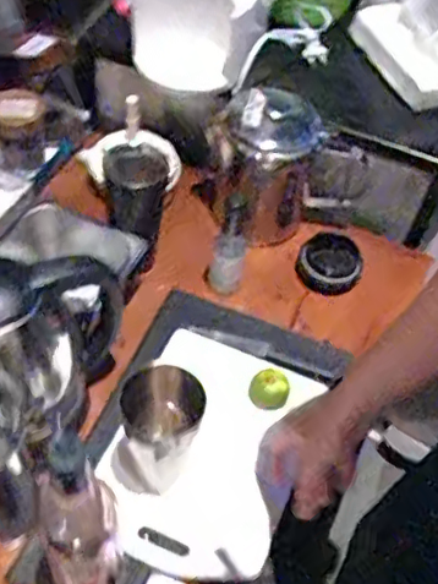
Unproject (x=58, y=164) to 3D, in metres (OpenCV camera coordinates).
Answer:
(-0.241, -0.190, 1.057)

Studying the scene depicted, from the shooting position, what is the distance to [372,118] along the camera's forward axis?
111.4 cm

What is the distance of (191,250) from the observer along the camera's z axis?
0.982 meters

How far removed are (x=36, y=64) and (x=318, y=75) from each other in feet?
1.378

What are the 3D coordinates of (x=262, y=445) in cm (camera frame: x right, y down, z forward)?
(5.1, 17.9, 82.3)

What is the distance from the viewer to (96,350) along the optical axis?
33.39 inches

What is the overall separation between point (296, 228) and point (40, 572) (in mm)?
582

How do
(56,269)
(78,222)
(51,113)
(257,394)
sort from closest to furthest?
(56,269)
(257,394)
(78,222)
(51,113)

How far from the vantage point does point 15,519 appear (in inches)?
31.35

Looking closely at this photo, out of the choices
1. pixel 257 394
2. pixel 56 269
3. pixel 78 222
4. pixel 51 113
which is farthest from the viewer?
pixel 51 113

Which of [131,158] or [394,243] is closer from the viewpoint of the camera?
[131,158]

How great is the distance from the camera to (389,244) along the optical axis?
102.1 cm

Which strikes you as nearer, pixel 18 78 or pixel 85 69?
pixel 18 78

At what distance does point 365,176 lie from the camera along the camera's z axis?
99.7 cm

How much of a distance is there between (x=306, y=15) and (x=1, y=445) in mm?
777

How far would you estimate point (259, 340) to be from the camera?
3.000ft

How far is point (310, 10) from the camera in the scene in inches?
42.11

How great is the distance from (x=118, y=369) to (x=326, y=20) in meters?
0.611

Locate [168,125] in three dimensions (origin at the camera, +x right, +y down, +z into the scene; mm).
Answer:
(-77, -248, 1071)

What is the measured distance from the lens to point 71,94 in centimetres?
106.6

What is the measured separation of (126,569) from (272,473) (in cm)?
18.3

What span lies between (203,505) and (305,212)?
0.456m

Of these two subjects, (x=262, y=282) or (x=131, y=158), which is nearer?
(x=131, y=158)
